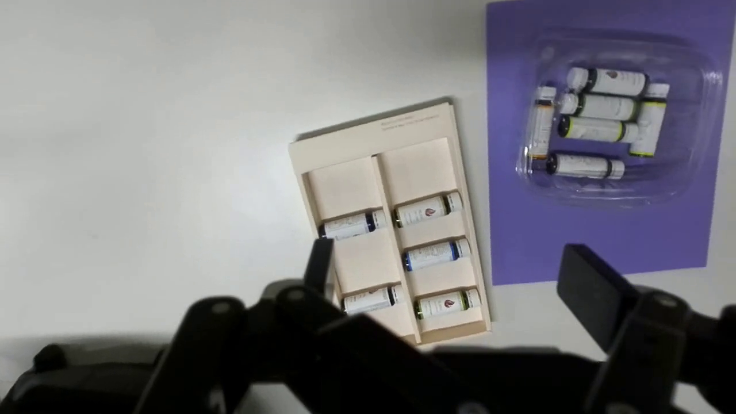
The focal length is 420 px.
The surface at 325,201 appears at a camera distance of 505 millimetres.
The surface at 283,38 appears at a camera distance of 465 millimetres.
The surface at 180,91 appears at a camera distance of 481 millimetres.
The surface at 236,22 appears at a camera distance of 461 millimetres.
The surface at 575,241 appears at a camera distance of 516 millimetres.
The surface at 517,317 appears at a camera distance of 545 millimetres.
